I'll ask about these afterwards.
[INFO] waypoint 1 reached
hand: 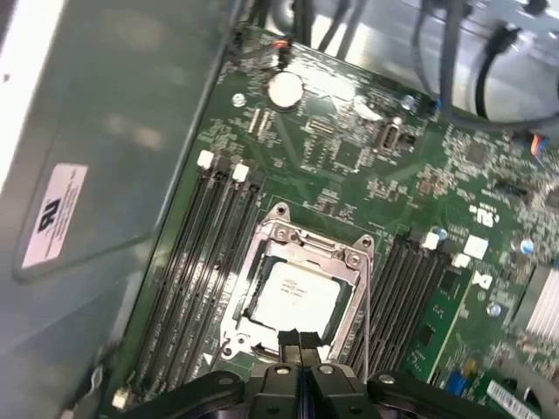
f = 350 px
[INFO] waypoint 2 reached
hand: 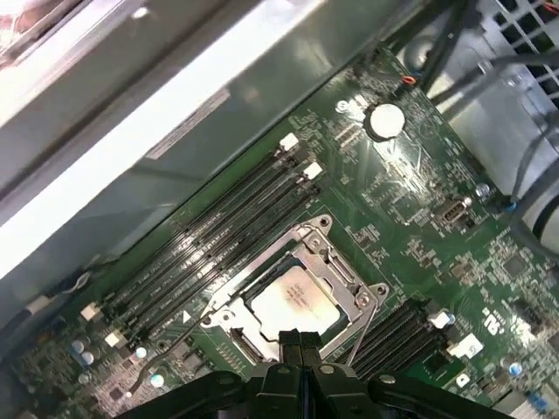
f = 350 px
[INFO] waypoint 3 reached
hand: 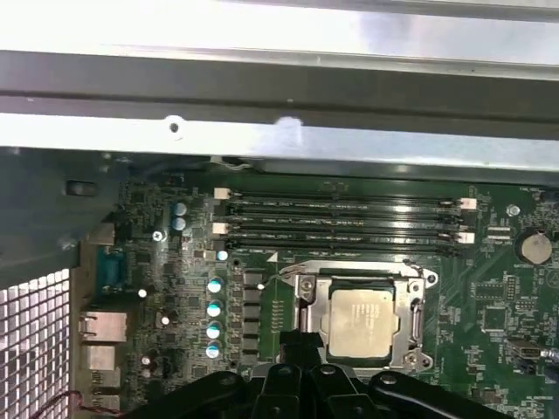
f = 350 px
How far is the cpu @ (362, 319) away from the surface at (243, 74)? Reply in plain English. Around 18.7 cm.
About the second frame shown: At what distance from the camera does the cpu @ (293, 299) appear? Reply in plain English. Close to 20.8 cm.
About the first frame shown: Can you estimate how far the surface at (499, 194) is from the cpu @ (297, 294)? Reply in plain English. Close to 14.2 cm.
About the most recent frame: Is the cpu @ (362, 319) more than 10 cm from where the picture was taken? yes
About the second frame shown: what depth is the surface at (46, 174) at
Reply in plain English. The depth is 6.0 cm.
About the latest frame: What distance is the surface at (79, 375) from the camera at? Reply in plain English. Its depth is about 19.3 cm.
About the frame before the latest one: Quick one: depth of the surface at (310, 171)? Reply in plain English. Around 19.5 cm.
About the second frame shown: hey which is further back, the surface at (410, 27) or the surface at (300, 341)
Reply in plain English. Looks like the surface at (410, 27).
